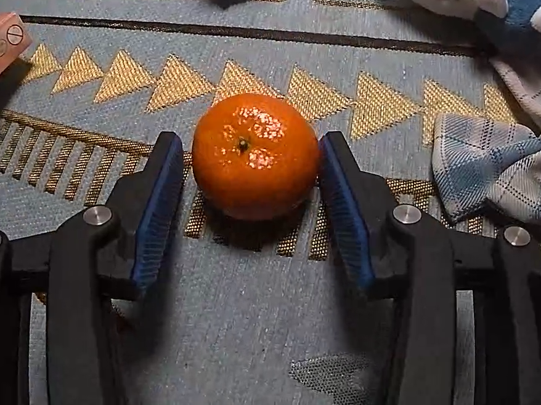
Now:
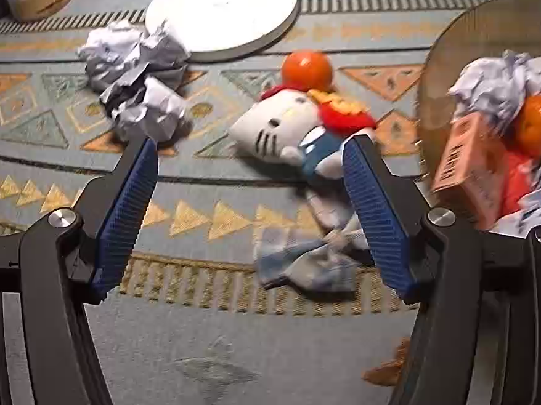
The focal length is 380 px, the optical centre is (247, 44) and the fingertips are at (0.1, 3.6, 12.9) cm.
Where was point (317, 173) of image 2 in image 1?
[531, 28]
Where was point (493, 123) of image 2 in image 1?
out of view
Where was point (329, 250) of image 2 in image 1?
out of view
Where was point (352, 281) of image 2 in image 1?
out of view
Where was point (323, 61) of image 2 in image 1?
out of view
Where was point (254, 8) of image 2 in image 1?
out of view
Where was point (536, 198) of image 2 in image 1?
out of view
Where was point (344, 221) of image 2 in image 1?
out of view
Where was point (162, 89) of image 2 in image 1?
out of view
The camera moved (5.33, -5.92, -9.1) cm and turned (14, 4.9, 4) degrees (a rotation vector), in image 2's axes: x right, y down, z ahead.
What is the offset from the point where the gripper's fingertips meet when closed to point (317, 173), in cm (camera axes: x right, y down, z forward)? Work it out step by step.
In image 1: (531, 28)
Lens distortion: too large to triangulate
Estimated depth ≈ 21.2 cm
Right of the camera ≈ 4.1 cm
Down from the camera ≈ 7.6 cm
From the fingertips = (right, down, depth) − fingertips = (4.1, 7.6, 21.2) − (0.1, 3.6, 12.9) = (4.0, 4.0, 8.3) cm
Between the fingers? no
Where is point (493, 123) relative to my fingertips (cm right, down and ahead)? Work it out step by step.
In image 1: out of view, so can't triangulate
Estimated depth ≈ 18.4 cm
Right of the camera ≈ 14.3 cm
Down from the camera ≈ 4.6 cm
From the fingertips = (right, down, depth) − fingertips = (14.3, 4.6, 18.4) − (0.1, 3.6, 12.9) = (14.2, 1.0, 5.5) cm
Between the fingers? no
